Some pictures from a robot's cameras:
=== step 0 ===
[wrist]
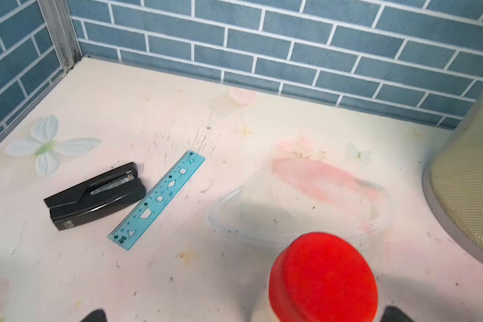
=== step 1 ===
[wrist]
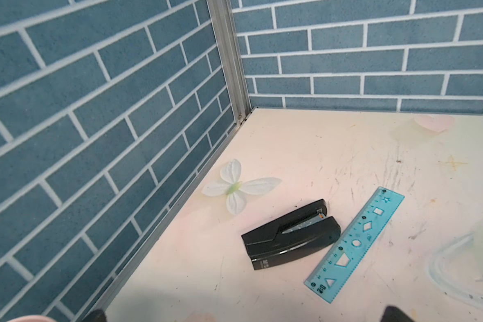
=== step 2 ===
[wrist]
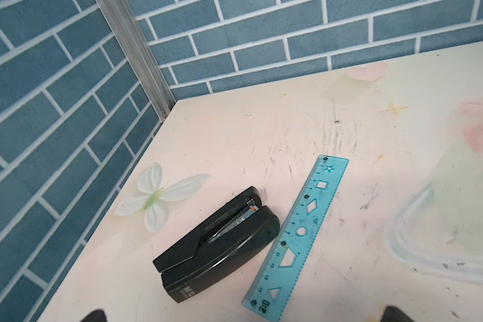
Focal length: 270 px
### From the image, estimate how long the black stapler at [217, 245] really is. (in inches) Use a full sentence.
Judging from the image, the black stapler at [217, 245] is about 4 in long.

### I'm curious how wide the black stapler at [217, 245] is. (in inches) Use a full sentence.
Width-wise, the black stapler at [217, 245] comes in at 2 in.

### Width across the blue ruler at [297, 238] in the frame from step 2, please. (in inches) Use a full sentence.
The blue ruler at [297, 238] in the frame from step 2 has a width of 1 in.

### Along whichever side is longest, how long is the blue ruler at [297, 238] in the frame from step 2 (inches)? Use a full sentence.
Lengthwise, the blue ruler at [297, 238] in the frame from step 2 comes in at around 6 in.

